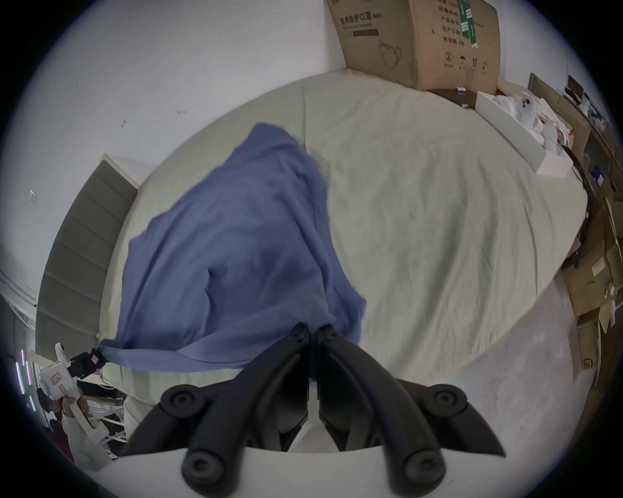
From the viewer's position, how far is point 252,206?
0.265 m

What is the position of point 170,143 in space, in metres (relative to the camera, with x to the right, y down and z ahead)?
(-0.827, -0.621, 0.759)

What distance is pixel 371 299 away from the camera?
0.187m

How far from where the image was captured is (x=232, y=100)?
0.707 m

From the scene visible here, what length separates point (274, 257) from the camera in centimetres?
21.9

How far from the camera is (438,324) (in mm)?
153

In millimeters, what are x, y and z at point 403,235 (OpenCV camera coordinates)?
(111, -16, 206)

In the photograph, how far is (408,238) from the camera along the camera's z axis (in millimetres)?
203

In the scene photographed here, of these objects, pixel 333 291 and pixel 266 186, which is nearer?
pixel 333 291

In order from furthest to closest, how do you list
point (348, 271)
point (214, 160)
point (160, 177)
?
point (160, 177), point (214, 160), point (348, 271)

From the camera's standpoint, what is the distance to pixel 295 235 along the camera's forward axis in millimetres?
222

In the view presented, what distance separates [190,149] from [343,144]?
726mm

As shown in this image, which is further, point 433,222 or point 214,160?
point 214,160

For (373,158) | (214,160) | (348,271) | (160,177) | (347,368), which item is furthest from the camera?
(160,177)

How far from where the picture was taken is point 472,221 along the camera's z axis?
0.184 m

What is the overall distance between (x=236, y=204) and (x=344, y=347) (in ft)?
0.890

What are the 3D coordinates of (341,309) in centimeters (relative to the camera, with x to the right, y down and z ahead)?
(3.1, 6.2, 18.2)

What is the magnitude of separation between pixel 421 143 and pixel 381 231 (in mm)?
217

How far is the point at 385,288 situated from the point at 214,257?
237mm

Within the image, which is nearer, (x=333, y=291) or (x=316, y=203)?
(x=333, y=291)

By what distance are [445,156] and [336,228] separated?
0.242 meters

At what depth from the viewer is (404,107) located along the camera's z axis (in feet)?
1.099

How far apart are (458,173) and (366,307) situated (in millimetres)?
259
